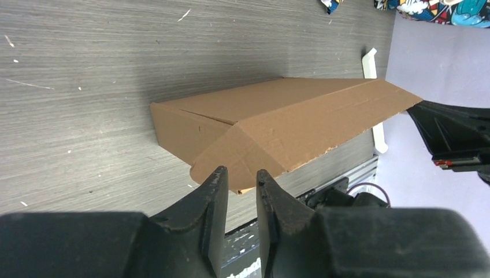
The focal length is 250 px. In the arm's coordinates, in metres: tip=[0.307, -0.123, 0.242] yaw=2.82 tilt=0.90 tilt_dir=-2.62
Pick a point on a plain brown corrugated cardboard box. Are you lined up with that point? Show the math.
Plain brown corrugated cardboard box: at (267, 124)
Spot straight below the gripper: (203, 154)
Offset right in the image ~ 0.050 m
Offset up in the image ~ 0.017 m
Image right, in the arm's axes = (cos(yaw), sin(yaw)) = (cos(2.82), sin(2.82)) = (-0.949, 0.316)
Image up, in the arm's axes = (-sin(yaw), cos(yaw)) = (-0.316, -0.949)
Move = offset right * image right + offset up * image up = 0.050 * (-0.949, 0.316) + 0.017 * (-0.316, -0.949) = (-0.053, 0.000) m
New position = tip + move = (0.307, -0.123) + (-0.053, 0.000) = (0.254, -0.123) m
Length of the move = sqrt((-0.053)**2 + 0.000**2) = 0.053 m
Lined up (within 0.02 m)? 0.053 >= 0.02, so no
